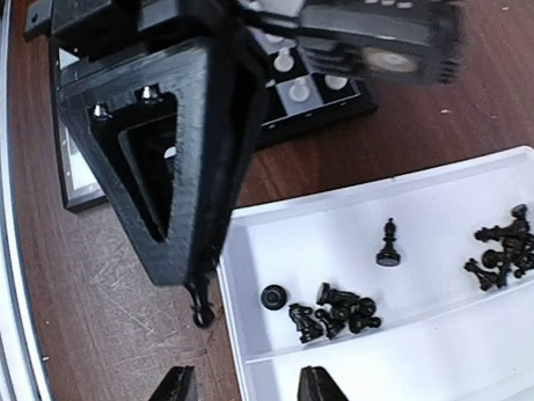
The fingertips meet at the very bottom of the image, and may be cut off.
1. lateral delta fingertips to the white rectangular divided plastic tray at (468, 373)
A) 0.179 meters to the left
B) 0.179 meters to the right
B) 0.179 meters to the right
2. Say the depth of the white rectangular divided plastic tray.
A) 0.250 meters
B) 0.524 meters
A) 0.250 meters
